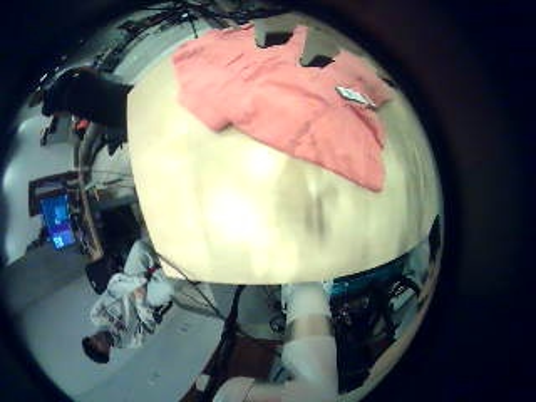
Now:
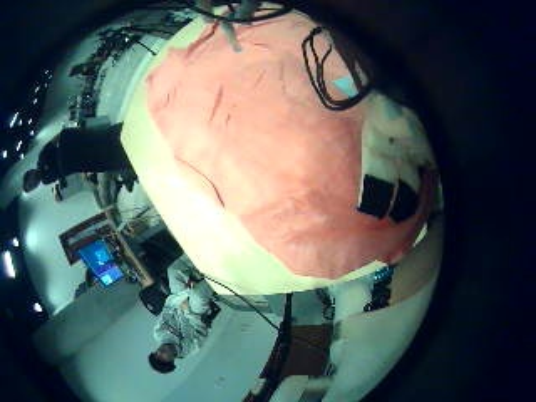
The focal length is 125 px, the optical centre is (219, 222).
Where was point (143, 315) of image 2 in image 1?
[85, 291]
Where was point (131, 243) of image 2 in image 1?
[93, 209]
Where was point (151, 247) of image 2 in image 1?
[112, 218]
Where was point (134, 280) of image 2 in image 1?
[84, 250]
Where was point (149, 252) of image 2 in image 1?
[109, 224]
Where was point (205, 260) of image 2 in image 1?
[163, 233]
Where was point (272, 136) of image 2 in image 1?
[264, 124]
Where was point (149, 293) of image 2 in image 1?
[96, 269]
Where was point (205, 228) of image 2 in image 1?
[174, 196]
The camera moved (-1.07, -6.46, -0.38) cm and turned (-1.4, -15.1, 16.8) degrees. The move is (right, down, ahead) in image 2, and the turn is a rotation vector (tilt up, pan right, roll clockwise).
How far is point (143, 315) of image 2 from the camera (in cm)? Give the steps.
Same point in image 1: (85, 291)
Lens distortion: too large to triangulate
Estimated depth ≈ 155.0 cm
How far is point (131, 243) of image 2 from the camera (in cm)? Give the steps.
Same point in image 1: (93, 209)
Lens distortion: too large to triangulate
Estimated depth ≈ 93.5 cm
